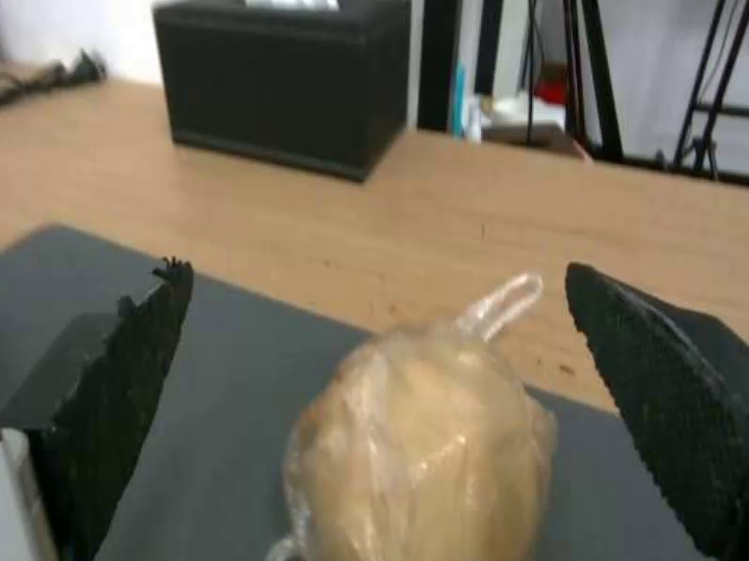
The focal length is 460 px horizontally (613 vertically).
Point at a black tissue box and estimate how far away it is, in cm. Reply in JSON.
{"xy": [281, 71], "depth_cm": 36.9}
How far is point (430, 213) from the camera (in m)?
0.32
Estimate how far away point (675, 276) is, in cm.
26.1
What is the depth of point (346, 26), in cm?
34.0
